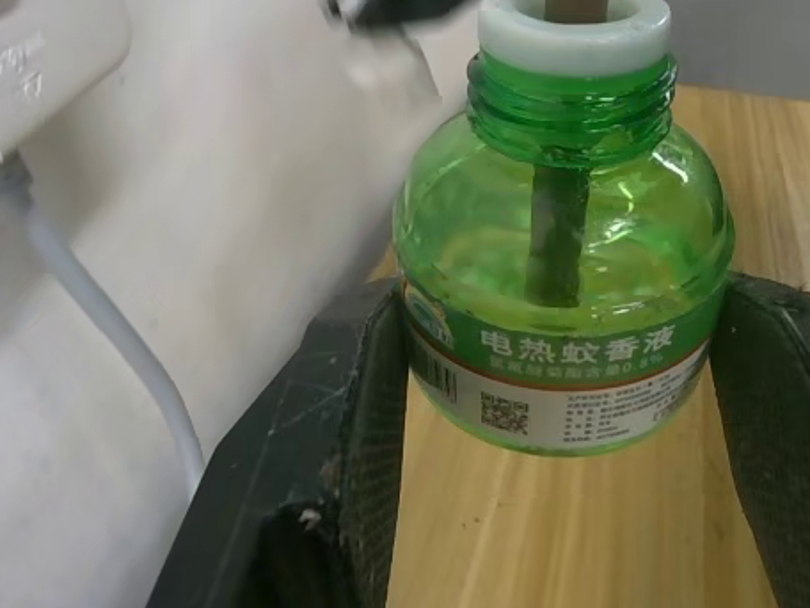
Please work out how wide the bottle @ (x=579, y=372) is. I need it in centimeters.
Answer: 4.0 cm
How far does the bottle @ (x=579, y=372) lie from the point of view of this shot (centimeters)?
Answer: 7.7 cm
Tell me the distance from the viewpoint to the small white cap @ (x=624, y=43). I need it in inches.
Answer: 2.7 in
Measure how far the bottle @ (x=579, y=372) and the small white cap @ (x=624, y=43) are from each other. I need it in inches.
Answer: 1.4 in
